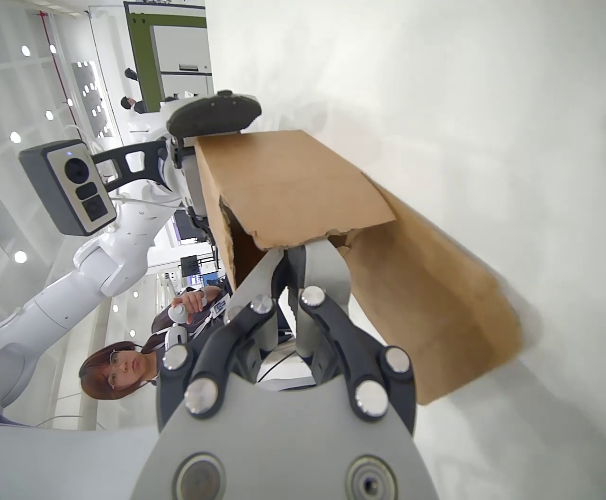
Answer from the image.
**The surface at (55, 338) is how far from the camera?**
Seen from the camera, the surface at (55, 338) lies at a depth of 39.9 cm.

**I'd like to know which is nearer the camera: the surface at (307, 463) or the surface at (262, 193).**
The nearer to the camera, of the surface at (307, 463) and the surface at (262, 193), is the surface at (307, 463).

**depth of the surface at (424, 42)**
From where the picture was taken, the surface at (424, 42) is about 7.5 cm away.

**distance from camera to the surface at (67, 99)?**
In this image, the depth of the surface at (67, 99) is roughly 476.8 cm.

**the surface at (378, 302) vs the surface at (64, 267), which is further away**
Ranking the surface at (378, 302) and the surface at (64, 267) by depth, the farther comes out as the surface at (64, 267).

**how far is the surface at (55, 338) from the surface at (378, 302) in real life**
Measured in 3D, the distance from the surface at (378, 302) to the surface at (55, 338) is 59.5 cm.

